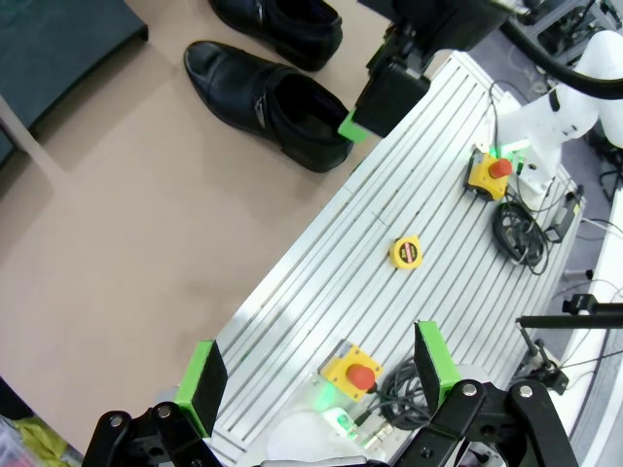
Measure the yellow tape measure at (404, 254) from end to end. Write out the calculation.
Real size ~ 5.9 cm
Opposite edges: (402, 238), (407, 269)
Apparent size = sqrt((407 - 402)**2 + (269 - 238)**2) = 31 px
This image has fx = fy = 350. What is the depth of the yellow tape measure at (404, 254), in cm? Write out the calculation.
Depth = focal length * real size / apparent size = 350 * 5.9 / 31 = 66.6 cm
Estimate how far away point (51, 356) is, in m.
0.359
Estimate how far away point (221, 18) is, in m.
0.467
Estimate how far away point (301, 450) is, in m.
0.462
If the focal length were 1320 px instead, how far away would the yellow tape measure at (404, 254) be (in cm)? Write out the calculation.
Depth = focal length * real size / apparent size = 1320 * 5.9 / 31 = 251.2 cm
